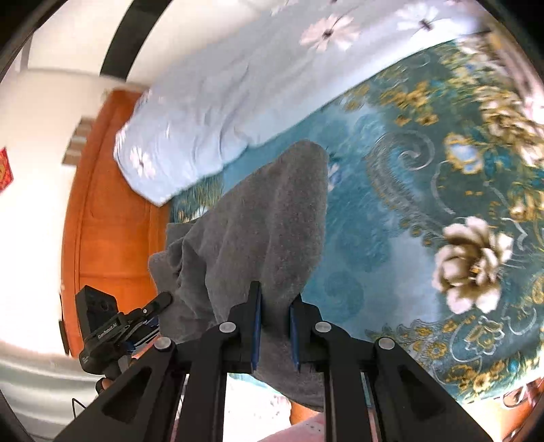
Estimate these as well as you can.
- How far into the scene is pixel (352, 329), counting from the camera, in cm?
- approx. 35.5 cm
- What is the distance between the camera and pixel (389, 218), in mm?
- approx. 334 mm
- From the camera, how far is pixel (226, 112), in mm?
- approx. 612 mm
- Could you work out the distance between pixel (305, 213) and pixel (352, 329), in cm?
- approx. 34.1 cm
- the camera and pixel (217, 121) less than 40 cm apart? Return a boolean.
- false
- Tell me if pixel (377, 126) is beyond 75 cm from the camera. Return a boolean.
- false
